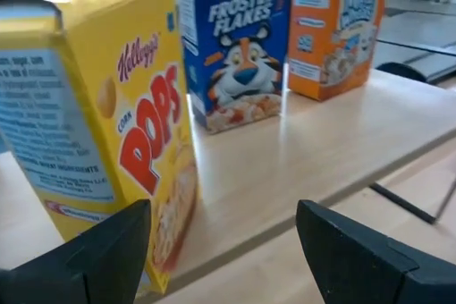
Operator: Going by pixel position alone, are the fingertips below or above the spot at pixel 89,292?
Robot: above
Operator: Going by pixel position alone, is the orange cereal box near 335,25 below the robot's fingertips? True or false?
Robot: false
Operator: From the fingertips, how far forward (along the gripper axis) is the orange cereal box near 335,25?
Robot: around 6.4 inches
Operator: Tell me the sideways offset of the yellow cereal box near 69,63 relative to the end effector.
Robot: left by 1.7 inches
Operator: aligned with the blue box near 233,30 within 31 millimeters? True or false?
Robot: false
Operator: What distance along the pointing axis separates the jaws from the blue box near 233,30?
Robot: around 5.1 inches
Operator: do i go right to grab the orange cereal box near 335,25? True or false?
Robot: true
